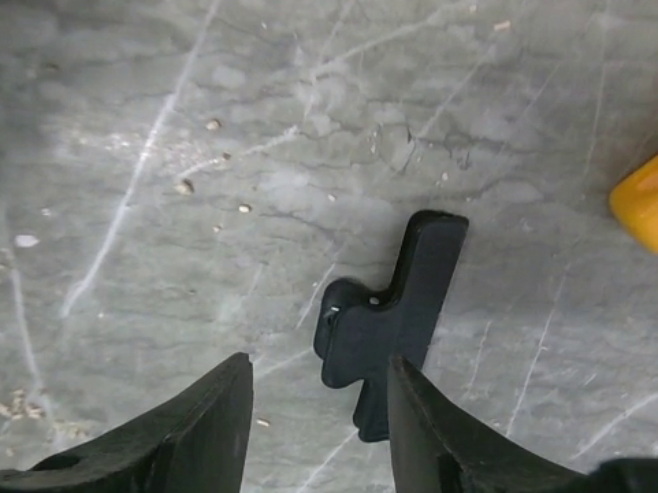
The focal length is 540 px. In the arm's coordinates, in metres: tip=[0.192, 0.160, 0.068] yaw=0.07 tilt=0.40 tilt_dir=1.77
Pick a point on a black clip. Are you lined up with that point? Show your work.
Black clip: at (368, 326)
Spot straight below the gripper: (332, 274)
Gap right in the image ~ 0.013 m
Gap up in the image ~ -0.013 m
Image right, in the arm's axes = (cos(yaw), sin(yaw)) = (cos(0.07), sin(0.07)) = (0.998, 0.070)
Image up, in the arm's axes = (-sin(yaw), cos(yaw)) = (-0.070, 0.998)
Move = gap right * image right + gap up * image up = 0.013 * (0.998, 0.070) + (-0.013) * (-0.070, 0.998) = (0.014, -0.012) m
Goal = tip + move = (0.192, 0.160) + (0.014, -0.012) = (0.206, 0.148) m
Distance to move = sqrt(0.014**2 + (-0.012)**2) = 0.018 m
Lined up (within 0.02 m)? 0.018 < 0.02, so yes
